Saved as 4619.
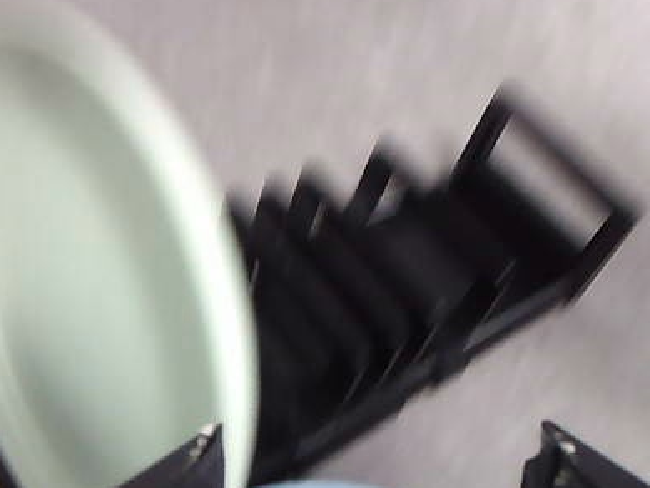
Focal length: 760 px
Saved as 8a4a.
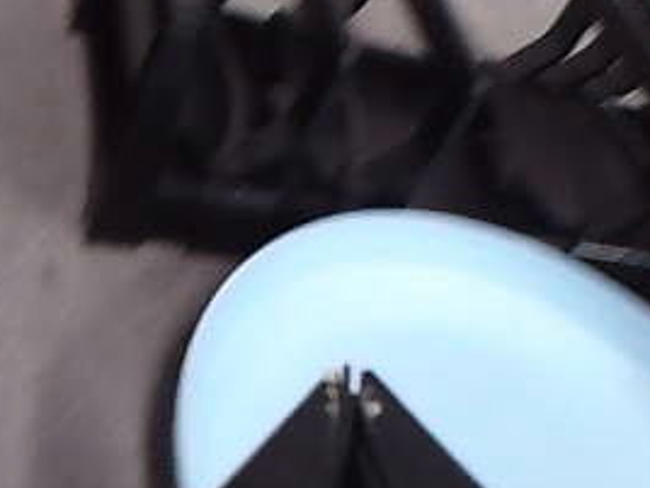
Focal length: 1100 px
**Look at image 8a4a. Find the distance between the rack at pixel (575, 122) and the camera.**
436 mm

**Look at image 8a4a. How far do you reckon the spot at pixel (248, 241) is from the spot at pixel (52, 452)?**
96 mm

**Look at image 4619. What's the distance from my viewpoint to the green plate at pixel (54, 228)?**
278 mm

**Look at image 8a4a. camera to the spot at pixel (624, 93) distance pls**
454 mm

